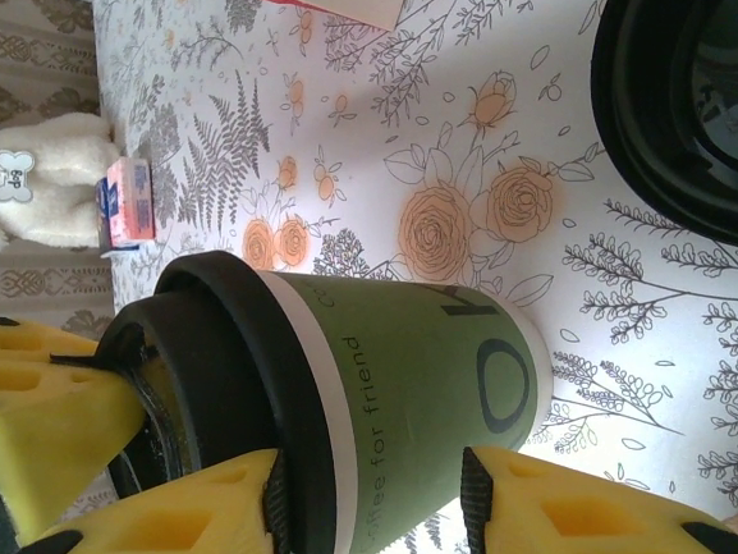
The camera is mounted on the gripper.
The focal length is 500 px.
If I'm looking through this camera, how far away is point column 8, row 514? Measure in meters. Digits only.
0.105
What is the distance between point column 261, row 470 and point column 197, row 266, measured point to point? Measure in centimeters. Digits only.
5.0
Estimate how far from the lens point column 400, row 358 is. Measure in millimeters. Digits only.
115
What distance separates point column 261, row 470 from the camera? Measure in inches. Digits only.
3.1
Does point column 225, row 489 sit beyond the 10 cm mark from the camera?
no
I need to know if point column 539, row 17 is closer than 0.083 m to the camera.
no
